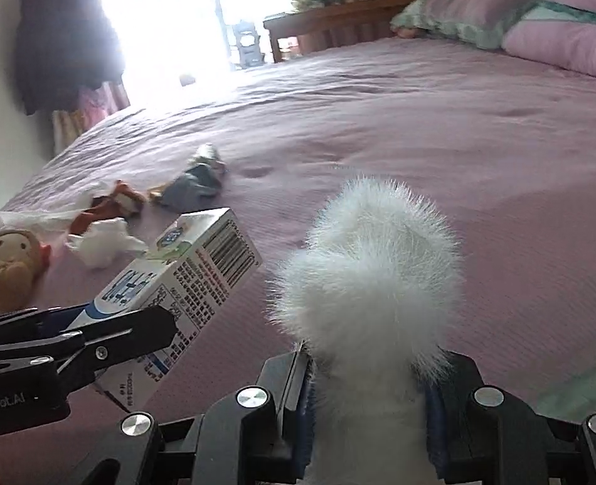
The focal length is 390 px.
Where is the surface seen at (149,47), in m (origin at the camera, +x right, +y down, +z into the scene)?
(-1.227, -1.479, 2.586)

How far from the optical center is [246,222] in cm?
37.9

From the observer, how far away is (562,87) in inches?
21.92

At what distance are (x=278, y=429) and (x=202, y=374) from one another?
0.594 feet

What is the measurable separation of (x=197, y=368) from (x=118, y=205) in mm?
278

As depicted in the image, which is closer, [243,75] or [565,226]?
[565,226]

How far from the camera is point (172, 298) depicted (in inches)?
6.99

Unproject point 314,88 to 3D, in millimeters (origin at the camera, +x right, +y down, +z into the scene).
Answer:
(32, -368, 879)

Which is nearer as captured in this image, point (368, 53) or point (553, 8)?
point (553, 8)

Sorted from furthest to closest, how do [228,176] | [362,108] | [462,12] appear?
[462,12], [362,108], [228,176]

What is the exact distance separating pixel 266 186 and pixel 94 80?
7.764ft

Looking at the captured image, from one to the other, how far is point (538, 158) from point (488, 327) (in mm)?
233

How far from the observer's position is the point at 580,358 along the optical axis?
0.818 ft

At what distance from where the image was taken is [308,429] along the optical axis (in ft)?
0.258

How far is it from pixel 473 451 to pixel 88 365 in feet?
0.414

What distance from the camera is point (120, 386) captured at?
160 millimetres

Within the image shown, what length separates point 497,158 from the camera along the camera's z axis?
376mm

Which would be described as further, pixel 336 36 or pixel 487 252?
pixel 336 36

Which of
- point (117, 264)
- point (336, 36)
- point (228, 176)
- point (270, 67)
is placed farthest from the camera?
point (336, 36)

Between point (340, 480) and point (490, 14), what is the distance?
126.9 centimetres

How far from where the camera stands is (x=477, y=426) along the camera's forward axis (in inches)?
2.68

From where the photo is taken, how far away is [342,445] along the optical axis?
0.089 m

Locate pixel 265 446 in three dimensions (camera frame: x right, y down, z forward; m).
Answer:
(-0.008, 0.041, 0.070)
